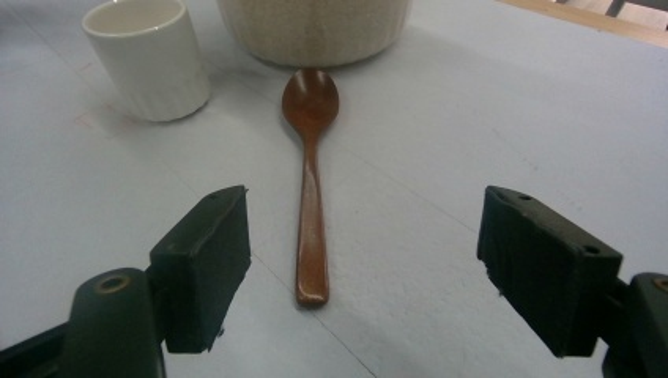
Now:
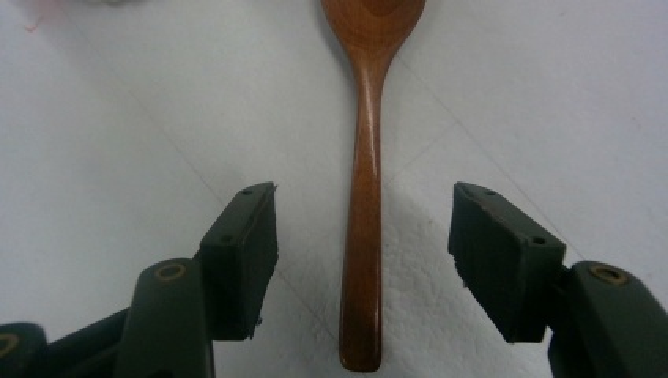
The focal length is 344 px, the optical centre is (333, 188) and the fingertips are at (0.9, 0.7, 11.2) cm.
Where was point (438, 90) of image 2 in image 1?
[353, 149]
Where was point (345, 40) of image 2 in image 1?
[295, 124]
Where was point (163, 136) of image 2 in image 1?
[180, 180]
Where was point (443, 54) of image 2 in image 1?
[353, 134]
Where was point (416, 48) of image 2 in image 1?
[337, 132]
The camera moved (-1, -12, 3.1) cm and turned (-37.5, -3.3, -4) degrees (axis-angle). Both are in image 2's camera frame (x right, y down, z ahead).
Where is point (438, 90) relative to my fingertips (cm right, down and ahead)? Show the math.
Same point in image 1: (353, 149)
Lens distortion: small
Corrected for the turn = (353, 149) rotated by (37.5, 3.3, 4) degrees = (399, -142)
Shift in y = -142 - 90 = -232 px
Pixels from centre = -142 - 188 = -330 px
Depth = (focal length · move down - pixels from centre · move ahead) / shift = (344 · (-12) - (-330) · 3.1) / (-232) = (-4128 - (-1023)) / (-232) = -3105 / (-232) = 13.4 cm
Right of the camera = (x - centre x) · depth / focal length = (438 - 333) · 13.4 / 344 = 4.1 cm
Down from the camera = (y - centre y) · depth / focal length = (90 - 188) · 13.4 / 344 = -3.8 cm
From the fingertips = (right, down, depth) - fingertips = (4.1, -3.8, 13.4) - (0.9, 0.7, 11.2) = (3.2, -4.5, 2.2) cm
Between the fingers? no
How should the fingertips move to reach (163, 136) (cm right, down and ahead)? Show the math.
Same point in image 1: (180, 180)
Lens distortion: small
Corrected for the turn = (180, 180) rotated by (37.5, 3.3, 4) degrees = (174, -99)
Shift in y = -99 - 136 = -235 px
Pixels from centre = -99 - 188 = -287 px
Depth = (focal length · move down - pixels from centre · move ahead) / shift = (344 · (-12) - (-287) · 3.1) / (-235) = (-4128 - (-889.7)) / (-235) = -3238.3 / (-235) = 13.8 cm
Right of the camera = (x - centre x) · depth / focal length = (163 - 333) · 13.8 / 344 = -6.8 cm
Down from the camera = (y - centre y) · depth / focal length = (136 - 188) · 13.8 / 344 = -2.1 cm
From the fingertips = (right, down, depth) - fingertips = (-6.8, -2.1, 13.8) - (0.9, 0.7, 11.2) = (-7.7, -2.8, 2.6) cm
Between the fingers? no
